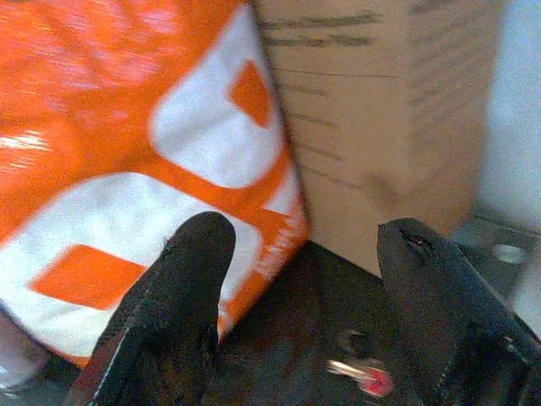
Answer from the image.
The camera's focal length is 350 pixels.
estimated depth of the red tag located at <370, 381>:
32.5 cm.
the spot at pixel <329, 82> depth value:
29.2 cm.
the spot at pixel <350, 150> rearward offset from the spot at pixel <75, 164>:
8.5 cm.
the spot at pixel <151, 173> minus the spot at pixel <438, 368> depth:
21.0 cm.
